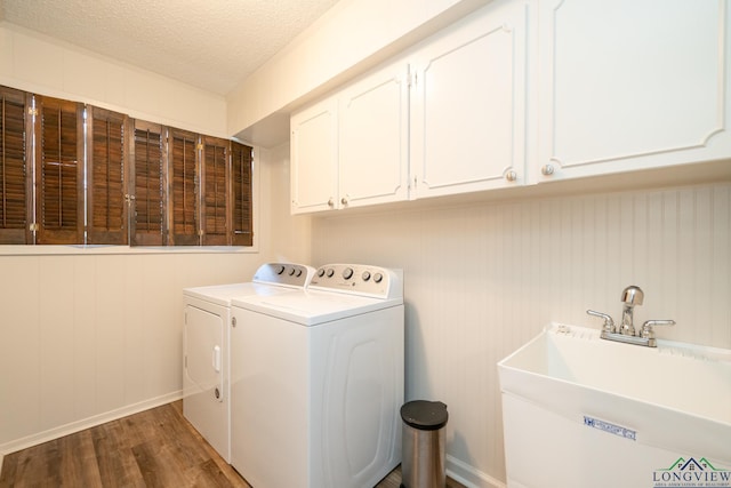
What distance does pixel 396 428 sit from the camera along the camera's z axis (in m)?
1.71

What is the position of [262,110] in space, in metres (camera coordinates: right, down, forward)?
(-0.76, -0.98, 2.29)

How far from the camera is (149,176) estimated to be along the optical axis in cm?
231

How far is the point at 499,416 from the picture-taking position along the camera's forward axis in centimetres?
151

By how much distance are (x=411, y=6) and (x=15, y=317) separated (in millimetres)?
2764

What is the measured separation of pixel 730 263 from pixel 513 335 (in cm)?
77

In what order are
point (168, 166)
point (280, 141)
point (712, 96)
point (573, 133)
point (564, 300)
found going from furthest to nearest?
point (280, 141) > point (168, 166) > point (564, 300) > point (573, 133) > point (712, 96)

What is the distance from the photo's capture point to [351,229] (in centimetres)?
224

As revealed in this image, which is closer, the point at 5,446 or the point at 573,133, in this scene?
the point at 573,133

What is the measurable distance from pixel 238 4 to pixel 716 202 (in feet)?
7.46

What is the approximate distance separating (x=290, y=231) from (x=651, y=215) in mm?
2380

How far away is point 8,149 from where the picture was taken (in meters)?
1.81

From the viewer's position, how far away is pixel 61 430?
1.98 m

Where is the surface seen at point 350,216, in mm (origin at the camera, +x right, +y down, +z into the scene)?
(-112, -198, 2260)

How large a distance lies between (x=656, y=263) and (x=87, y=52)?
3.37 m

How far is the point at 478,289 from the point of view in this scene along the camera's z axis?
159 cm

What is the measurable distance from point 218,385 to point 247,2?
2112 mm

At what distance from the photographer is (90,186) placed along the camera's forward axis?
205 centimetres

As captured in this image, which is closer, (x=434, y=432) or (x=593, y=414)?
(x=593, y=414)

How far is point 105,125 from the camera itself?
2129 millimetres

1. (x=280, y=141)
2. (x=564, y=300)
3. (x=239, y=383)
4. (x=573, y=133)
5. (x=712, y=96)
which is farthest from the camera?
(x=280, y=141)

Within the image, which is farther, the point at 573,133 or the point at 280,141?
the point at 280,141

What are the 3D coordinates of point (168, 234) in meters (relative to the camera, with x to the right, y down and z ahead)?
(-1.52, -0.07, 2.40)
